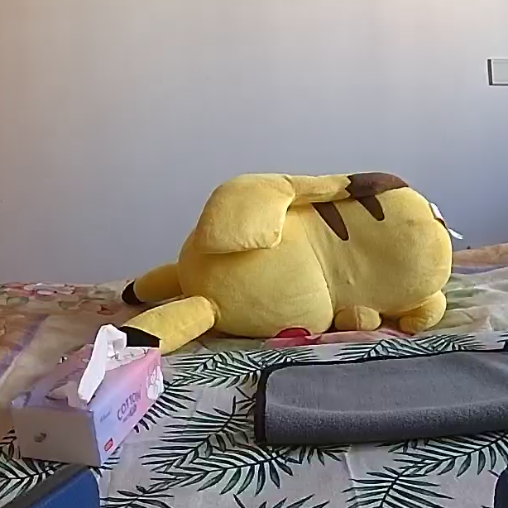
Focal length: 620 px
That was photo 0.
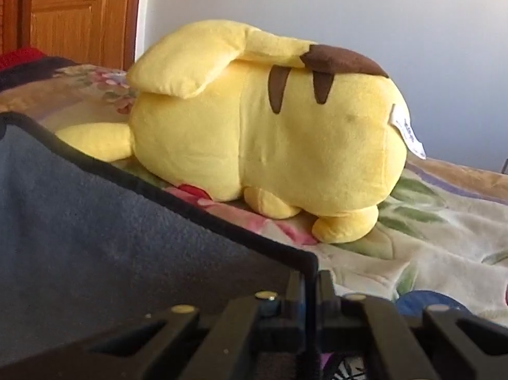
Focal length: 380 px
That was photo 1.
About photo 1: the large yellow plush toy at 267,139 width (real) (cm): 21.6
